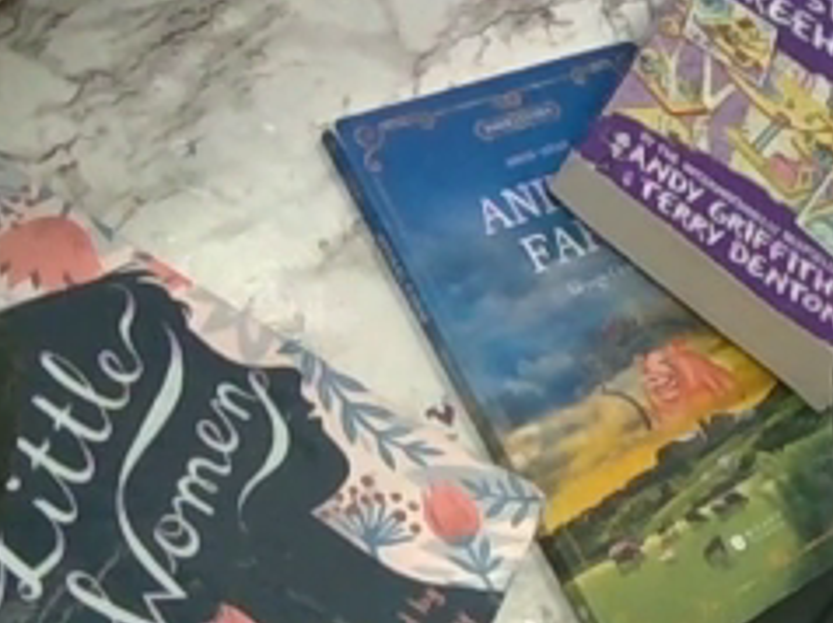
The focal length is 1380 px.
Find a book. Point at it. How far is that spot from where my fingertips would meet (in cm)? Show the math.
Where the fingertips would meet: at (425, 363), depth ≈ 14.9 cm
Book: at (691, 477), depth ≈ 46.1 cm
Ahead = object depth - fingertip depth = 46.1 - 14.9 = 31.2 cm
Right of the fingertips ≈ 7.5 cm
Down from the fingertips ≈ 7.8 cm
Total distance = sqrt(ahead^2 + right^2 + down^2) = sqrt(31.2^2 + 7.5^2 + 7.8^2) = 33.0 cm
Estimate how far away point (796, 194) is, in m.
0.517
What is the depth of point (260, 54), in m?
0.485
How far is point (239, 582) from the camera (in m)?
0.341
